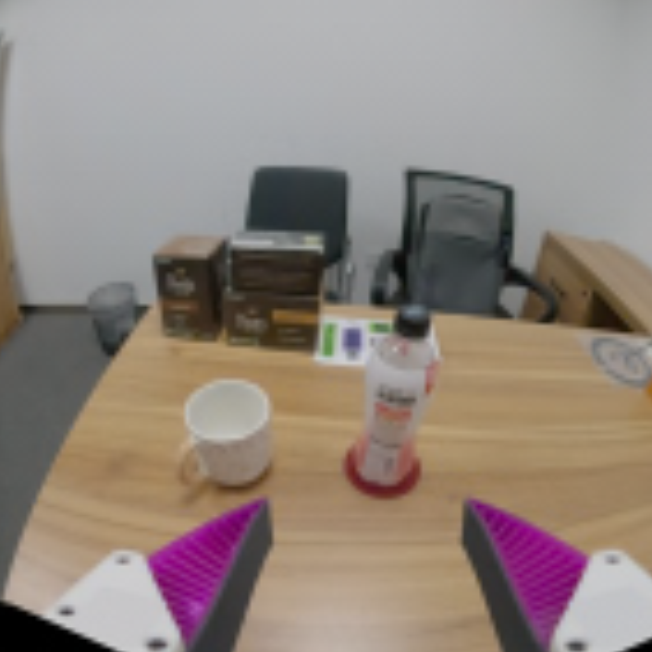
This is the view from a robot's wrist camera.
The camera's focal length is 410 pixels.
Q: distance from the spot at pixel (x=547, y=43) to the spot at pixel (x=478, y=598) in feet?
A: About 6.6 ft
Q: Estimate depth: the spot at pixel (x=515, y=159). (in feet)
A: About 5.2 ft
Q: Depth of the spot at pixel (x=645, y=196) minus depth of the spot at pixel (x=478, y=598) in feet?
A: About 3.1 ft
Q: Which one is more distant from the lens: the spot at pixel (x=617, y=487) or the spot at pixel (x=247, y=57)?
A: The spot at pixel (x=247, y=57)
Q: Estimate the camera's range to the spot at pixel (x=409, y=270). (in feet)
A: About 4.3 ft
